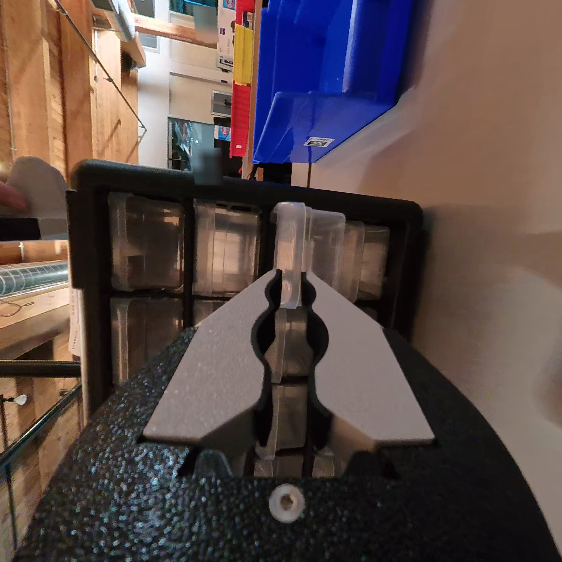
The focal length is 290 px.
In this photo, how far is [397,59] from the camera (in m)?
0.241

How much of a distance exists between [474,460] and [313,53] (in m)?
0.571

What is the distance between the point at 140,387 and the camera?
74 millimetres

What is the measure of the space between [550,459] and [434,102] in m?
0.215

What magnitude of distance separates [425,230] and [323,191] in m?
0.079

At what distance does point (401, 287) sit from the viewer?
0.194m

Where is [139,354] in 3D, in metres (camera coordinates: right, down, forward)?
(-0.087, 0.047, 0.178)

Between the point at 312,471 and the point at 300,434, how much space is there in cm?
3.3

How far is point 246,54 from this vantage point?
5.732ft

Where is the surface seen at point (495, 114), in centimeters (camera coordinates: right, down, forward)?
(11.1, -8.5, 15.5)

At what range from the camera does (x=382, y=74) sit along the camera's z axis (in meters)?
0.239

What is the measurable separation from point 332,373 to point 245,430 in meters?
0.027

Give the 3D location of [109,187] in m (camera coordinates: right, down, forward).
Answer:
(-0.090, -0.048, 0.161)

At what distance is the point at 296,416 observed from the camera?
8.23 inches

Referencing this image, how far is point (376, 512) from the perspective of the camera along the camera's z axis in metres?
0.045

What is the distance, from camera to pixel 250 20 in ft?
6.045

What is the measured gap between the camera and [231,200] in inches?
6.76
